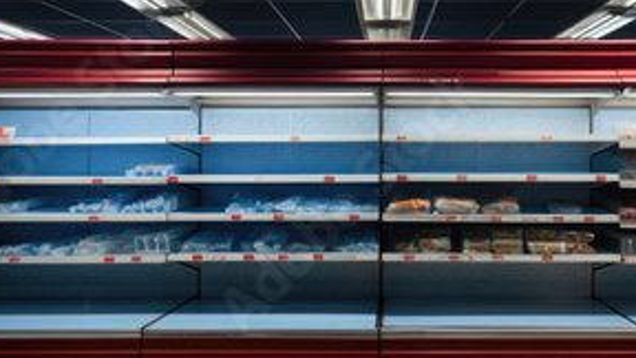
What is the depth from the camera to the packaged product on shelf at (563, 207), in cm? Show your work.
Edge pixels: (547, 207), (583, 207)
Actual size across the line of sight ≈ 24.9 cm
Apparent size = 583 - 547 = 36 px
Focal length ≈ 580 px
Distance = focal length · actual size / apparent size = 580 · 24.9 / 36 = 401.2 cm
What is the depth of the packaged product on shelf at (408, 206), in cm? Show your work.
Edge pixels: (385, 208), (431, 205)
Actual size across the line of sight ≈ 30.7 cm
Apparent size = √((431 - 385)² + (208 - 205)²) = 46 px
Distance = focal length · actual size / apparent size = 580 · 30.7 / 46 = 387.1 cm
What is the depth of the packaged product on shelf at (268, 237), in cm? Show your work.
Edge pixels: (241, 241), (289, 240)
Actual size across the line of sight ≈ 33.9 cm
Apparent size = √((289 - 241)² + (241 - 240)²) = 48 px
Distance = focal length · actual size / apparent size = 580 · 33.9 / 48 = 409.6 cm
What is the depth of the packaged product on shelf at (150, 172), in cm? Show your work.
Edge pixels: (125, 171), (176, 171)
Actual size across the line of sight ≈ 35.8 cm
Apparent size = 176 - 125 = 51 px
Distance = focal length · actual size / apparent size = 580 · 35.8 / 51 = 407.1 cm
